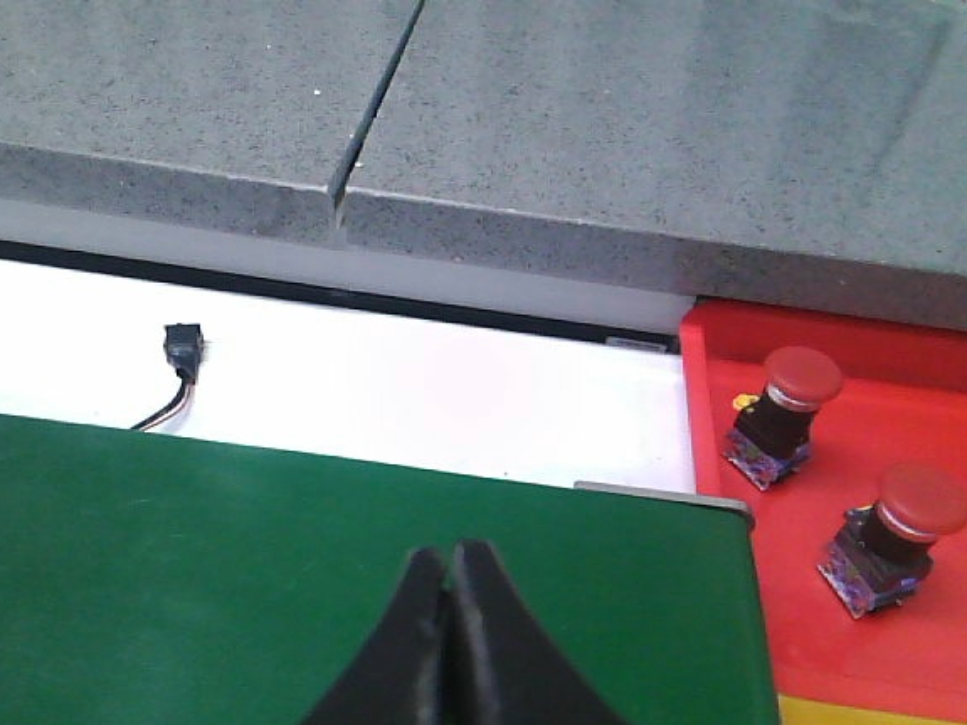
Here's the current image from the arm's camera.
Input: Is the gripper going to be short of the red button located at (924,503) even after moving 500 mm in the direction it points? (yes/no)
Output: No.
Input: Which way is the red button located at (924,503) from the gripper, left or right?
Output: right
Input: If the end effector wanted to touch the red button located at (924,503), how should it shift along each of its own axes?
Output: Right: 200 mm, down: 102 mm, forward: 220 mm.
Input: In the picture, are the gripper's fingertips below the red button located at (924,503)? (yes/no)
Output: Yes.
